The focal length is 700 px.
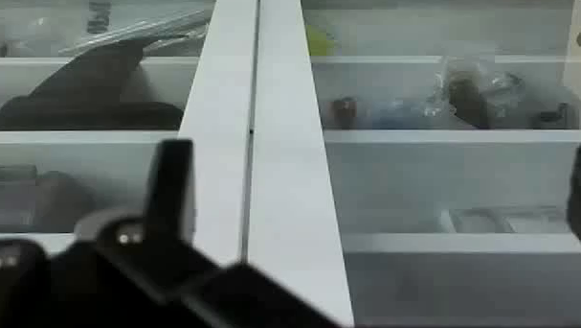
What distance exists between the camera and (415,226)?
0.811m

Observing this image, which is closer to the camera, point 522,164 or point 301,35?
point 522,164

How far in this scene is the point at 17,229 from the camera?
683 millimetres

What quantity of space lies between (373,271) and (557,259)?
149 millimetres

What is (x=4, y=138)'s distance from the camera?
0.746m

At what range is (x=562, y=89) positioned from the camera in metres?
1.023

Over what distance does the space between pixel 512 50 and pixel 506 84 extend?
23.8 centimetres

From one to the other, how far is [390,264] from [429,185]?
0.231 metres

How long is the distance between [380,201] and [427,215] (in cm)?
5.6

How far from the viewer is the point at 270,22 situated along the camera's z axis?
1.002 metres

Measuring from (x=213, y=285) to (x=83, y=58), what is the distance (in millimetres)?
979

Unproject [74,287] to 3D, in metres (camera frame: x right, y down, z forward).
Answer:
(-0.034, 0.019, 0.111)

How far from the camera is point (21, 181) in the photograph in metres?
0.728

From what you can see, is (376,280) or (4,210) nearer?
(376,280)

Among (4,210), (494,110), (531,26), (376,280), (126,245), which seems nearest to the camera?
(126,245)

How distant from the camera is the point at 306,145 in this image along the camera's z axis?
24.72 inches

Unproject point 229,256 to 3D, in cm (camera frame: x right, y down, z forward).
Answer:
(-4.1, 6.0, 46.7)

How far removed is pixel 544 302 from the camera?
1.969 ft

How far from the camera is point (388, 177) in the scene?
78.5 cm

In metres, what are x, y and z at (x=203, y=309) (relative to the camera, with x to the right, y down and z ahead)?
(-0.011, 0.018, 0.091)

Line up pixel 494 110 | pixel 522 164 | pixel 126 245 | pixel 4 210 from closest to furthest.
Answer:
pixel 126 245
pixel 4 210
pixel 522 164
pixel 494 110

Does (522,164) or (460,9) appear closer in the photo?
(522,164)

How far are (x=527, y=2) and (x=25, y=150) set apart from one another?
91.6 cm
